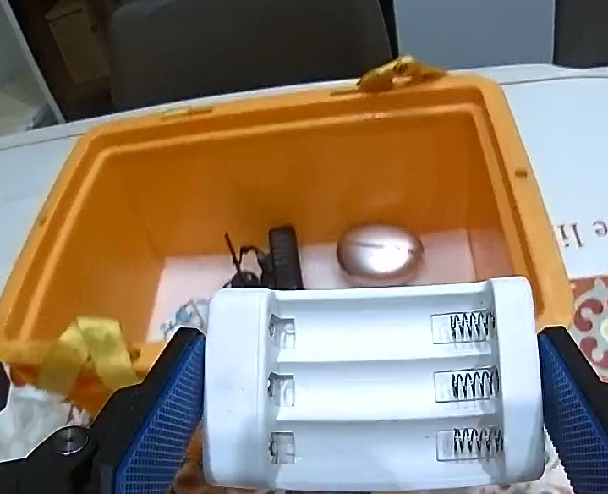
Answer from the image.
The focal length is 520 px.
The point at (293, 172) lies at roughly 0.362 m from the camera.
The point at (267, 282) lies at roughly 0.387 m from the camera.
The point at (36, 381) lies at roughly 0.242 m from the camera.
The point at (594, 6) lies at roughly 0.489 m from the camera.
The point at (174, 301) lies at roughly 0.416 m from the camera.
